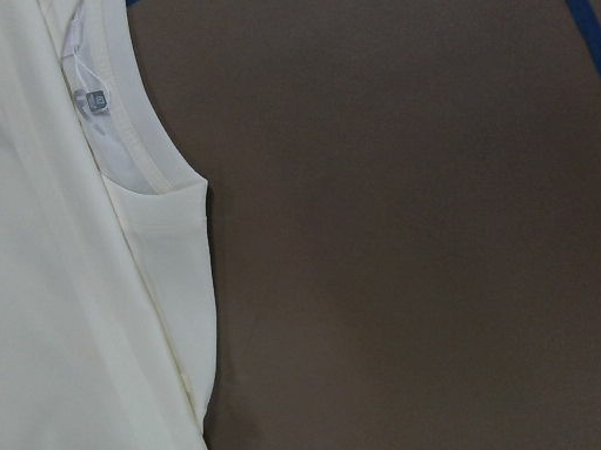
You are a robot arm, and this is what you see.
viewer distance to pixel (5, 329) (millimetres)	379
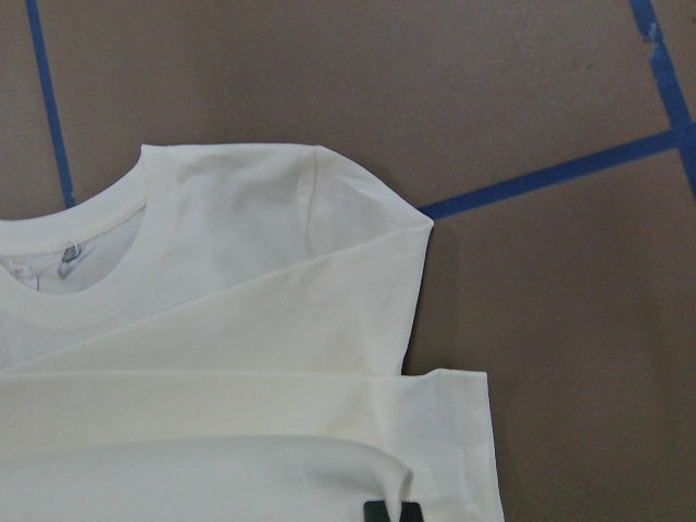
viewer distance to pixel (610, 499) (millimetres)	270
